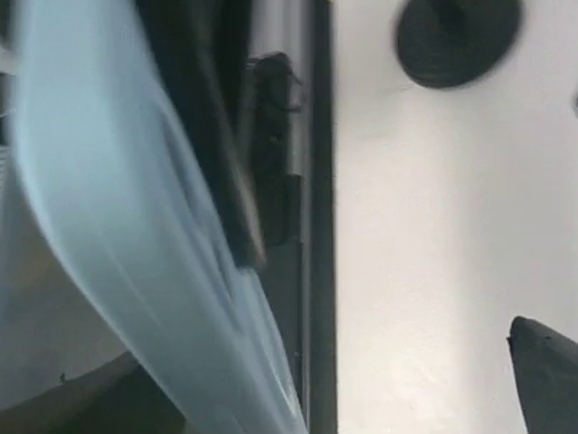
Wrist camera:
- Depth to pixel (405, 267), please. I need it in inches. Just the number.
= 17.5
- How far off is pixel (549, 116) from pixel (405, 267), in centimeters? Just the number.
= 16.0
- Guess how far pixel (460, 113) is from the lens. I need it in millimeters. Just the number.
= 457
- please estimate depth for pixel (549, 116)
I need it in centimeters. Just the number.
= 41.4
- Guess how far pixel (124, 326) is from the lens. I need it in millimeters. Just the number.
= 64
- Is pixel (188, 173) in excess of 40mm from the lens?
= Yep.
